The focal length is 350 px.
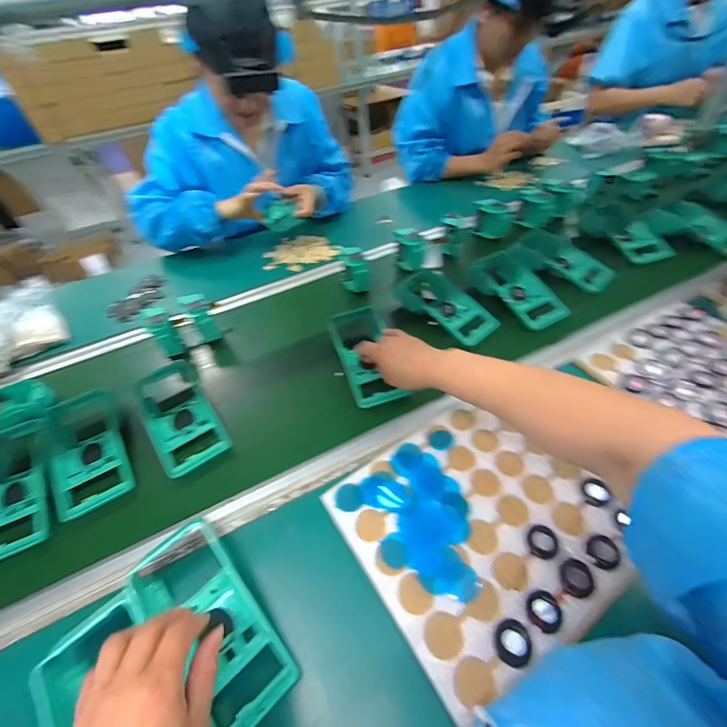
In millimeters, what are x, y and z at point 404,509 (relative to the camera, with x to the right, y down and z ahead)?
(47, 166, 404)

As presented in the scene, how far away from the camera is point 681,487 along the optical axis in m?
0.24

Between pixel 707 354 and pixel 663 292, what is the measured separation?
15.9 cm

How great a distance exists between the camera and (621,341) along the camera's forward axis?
0.56 meters

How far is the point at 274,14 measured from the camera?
0.65 m

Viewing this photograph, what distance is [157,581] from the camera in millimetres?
376

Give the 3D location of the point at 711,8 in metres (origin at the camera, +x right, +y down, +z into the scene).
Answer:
(1.209, -1.235, 1.232)

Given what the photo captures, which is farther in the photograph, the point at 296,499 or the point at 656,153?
the point at 656,153

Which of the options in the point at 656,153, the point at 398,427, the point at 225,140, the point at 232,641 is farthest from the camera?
the point at 656,153

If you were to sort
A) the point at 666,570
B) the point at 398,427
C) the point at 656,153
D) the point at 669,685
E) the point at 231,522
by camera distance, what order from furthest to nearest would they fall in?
the point at 656,153
the point at 398,427
the point at 231,522
the point at 666,570
the point at 669,685

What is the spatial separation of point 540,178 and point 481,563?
47.25 inches

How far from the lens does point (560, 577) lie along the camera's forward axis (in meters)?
0.35

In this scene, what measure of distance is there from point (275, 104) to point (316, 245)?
0.33m

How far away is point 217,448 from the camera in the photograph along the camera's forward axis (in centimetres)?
49.2

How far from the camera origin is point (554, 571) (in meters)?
0.35

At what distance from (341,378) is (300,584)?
0.885 feet

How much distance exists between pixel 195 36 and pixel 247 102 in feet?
0.53

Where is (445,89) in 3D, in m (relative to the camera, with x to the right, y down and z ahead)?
(0.241, -0.809, 1.044)

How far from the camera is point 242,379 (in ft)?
1.99

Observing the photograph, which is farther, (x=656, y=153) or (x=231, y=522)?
(x=656, y=153)

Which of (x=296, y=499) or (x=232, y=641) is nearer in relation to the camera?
(x=232, y=641)

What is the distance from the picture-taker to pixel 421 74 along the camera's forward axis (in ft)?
3.44

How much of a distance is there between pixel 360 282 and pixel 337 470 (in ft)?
1.36
